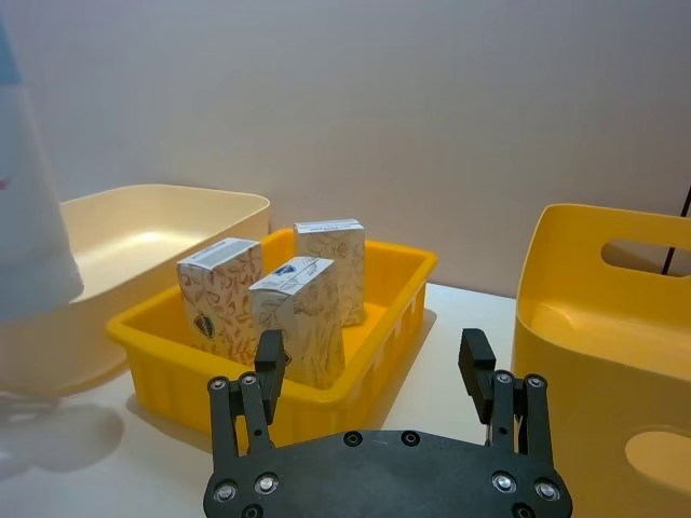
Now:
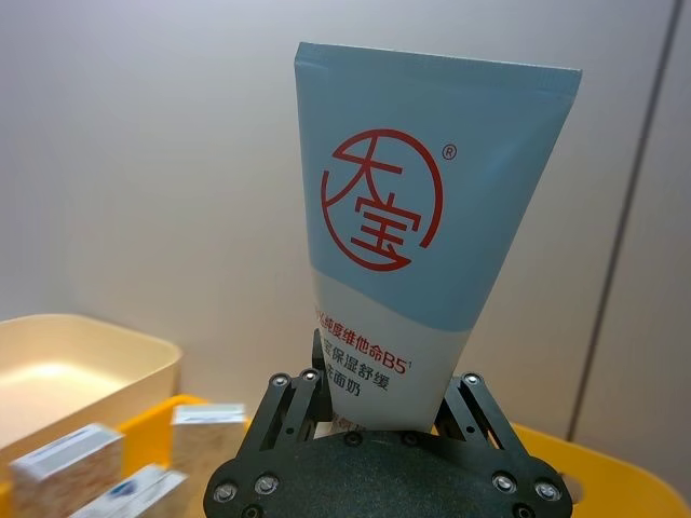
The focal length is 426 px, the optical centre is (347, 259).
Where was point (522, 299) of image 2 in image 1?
[636, 73]
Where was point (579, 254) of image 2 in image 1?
out of view
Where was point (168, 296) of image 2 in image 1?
[247, 146]
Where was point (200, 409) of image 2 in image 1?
[317, 223]
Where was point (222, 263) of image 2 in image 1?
[299, 99]
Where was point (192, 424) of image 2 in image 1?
[316, 232]
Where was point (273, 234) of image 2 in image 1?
[350, 55]
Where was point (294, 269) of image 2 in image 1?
[376, 89]
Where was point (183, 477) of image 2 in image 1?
[331, 261]
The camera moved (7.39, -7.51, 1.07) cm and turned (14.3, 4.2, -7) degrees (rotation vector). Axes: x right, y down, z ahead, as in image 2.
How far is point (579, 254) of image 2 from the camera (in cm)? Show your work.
Match in image 1: out of view, so can't triangulate
Depth by eye ≈ 39.1 cm
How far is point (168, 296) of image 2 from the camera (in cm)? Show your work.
Match in image 1: (247, 146)
Lens distortion: small
With the camera's turn undone = (247, 146) rotated by (-14.3, -4.2, 7) degrees = (226, 241)
Parallax in x = 226 − 168 = 58 px
Pixels from centre = 226 − 347 = -121 px
Depth = (focal length × move right − pixels from centre × move ahead) ÷ parallax = (426 × 7.39 − (-121) × 1.07) ÷ 58 = (3148.14 − (-129.47)) ÷ 58 = 3277.61 ÷ 58 = 56.5 cm
